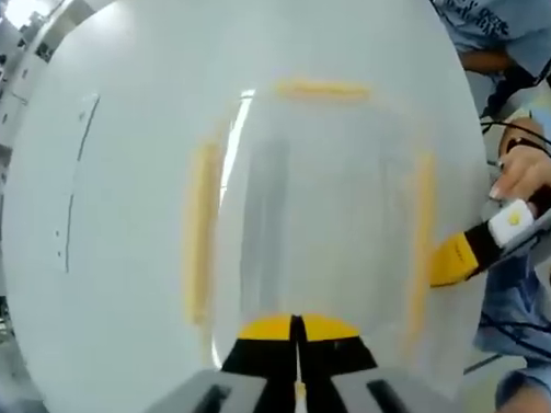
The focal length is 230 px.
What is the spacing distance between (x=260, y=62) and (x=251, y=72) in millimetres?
18

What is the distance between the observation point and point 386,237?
0.639 ft

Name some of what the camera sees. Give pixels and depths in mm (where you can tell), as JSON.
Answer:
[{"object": "white table", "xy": [124, 164], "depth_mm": 246}, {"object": "grey shirt", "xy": [491, 11]}, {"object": "clear storage box", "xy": [310, 219]}]

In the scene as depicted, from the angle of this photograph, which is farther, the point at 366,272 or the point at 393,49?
the point at 393,49

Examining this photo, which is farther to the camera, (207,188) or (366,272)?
(207,188)

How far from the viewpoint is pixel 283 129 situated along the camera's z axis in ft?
0.73

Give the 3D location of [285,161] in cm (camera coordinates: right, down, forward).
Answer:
(0.9, -4.3, 21.7)

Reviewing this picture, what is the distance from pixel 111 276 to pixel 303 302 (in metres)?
0.24

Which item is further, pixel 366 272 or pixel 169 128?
pixel 169 128

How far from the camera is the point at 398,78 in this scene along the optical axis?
21.3 cm

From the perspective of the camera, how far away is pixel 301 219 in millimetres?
208

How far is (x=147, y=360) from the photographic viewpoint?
0.21 metres

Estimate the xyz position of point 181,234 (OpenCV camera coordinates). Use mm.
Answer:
(-97, 29, 222)

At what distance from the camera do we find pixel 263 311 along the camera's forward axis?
0.20 meters

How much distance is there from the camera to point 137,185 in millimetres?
238

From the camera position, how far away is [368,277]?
0.19 meters

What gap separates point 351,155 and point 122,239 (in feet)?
0.90

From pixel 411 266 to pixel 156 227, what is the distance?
265 millimetres
